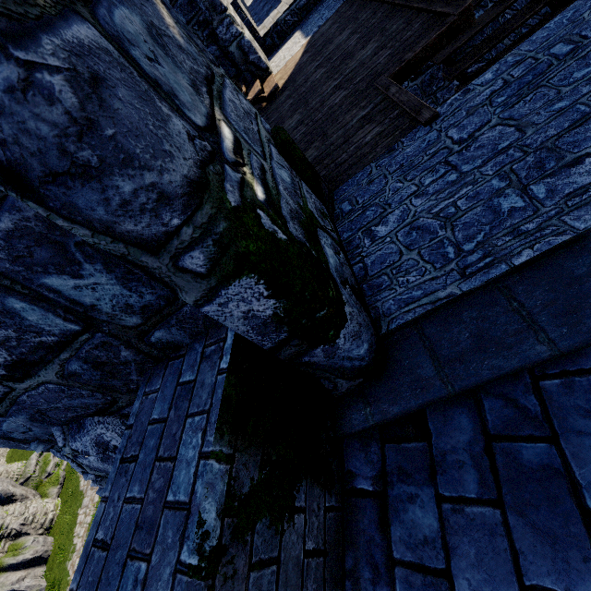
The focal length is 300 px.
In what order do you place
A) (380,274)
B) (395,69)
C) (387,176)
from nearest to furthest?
1. (380,274)
2. (387,176)
3. (395,69)

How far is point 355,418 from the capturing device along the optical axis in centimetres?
199

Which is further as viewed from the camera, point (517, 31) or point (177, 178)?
point (517, 31)

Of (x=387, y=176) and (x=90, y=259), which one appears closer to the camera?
(x=90, y=259)

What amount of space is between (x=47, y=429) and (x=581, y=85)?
488cm

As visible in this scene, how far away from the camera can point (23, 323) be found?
1.55 m

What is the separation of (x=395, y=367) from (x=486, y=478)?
2.36 feet

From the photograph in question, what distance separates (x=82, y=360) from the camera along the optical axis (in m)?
1.85

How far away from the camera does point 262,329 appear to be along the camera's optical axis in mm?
1543

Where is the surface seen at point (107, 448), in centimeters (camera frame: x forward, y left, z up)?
(246, 156, -127)

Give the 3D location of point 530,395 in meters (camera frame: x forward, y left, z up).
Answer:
(1.51, -1.20, -0.51)

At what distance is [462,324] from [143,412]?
6.74 ft

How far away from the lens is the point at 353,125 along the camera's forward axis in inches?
149

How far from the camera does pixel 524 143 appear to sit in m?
2.14

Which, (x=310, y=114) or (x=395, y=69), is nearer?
(x=395, y=69)

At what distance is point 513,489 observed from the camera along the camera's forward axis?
4.57 feet

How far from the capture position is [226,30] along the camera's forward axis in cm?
654

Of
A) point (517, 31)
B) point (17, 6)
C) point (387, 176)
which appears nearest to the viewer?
point (17, 6)

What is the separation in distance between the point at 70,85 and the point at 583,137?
8.95 ft

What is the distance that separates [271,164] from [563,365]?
2094 mm

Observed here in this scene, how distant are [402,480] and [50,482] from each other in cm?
2704

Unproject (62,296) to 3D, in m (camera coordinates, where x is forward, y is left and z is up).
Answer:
(1.45, 1.15, -0.01)

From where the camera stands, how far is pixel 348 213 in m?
3.04
